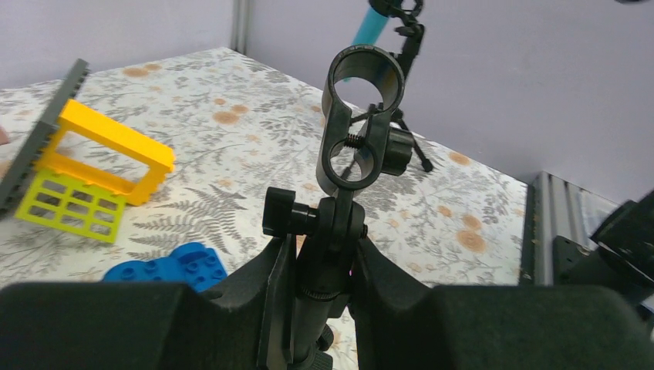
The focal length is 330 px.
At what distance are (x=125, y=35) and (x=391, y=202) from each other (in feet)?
1.762

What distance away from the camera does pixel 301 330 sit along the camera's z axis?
146 mm

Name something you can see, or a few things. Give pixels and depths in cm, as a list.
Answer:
- small black tripod (327,263): 12.1 cm
- small blue toy (166,270): 25.9 cm

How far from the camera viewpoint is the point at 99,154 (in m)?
0.396

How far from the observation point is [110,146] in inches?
11.60

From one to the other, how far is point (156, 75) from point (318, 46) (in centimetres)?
33.9

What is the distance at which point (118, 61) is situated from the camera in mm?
582

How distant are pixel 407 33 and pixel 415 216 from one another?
0.764ft

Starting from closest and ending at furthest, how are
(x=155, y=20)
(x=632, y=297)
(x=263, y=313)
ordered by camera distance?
1. (x=263, y=313)
2. (x=632, y=297)
3. (x=155, y=20)

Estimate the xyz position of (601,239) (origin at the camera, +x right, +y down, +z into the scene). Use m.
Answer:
(0.273, 0.051, 0.328)

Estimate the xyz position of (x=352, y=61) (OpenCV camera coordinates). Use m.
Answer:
(0.009, -0.049, 0.128)

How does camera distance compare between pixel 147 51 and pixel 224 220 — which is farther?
pixel 147 51

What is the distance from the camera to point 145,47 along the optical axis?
2.011 feet

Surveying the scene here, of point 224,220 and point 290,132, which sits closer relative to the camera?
point 224,220

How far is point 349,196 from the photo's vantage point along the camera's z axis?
115 millimetres

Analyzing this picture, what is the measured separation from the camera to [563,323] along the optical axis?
0.102ft

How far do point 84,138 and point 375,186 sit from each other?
1.256ft

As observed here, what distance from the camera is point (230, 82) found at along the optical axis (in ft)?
2.076
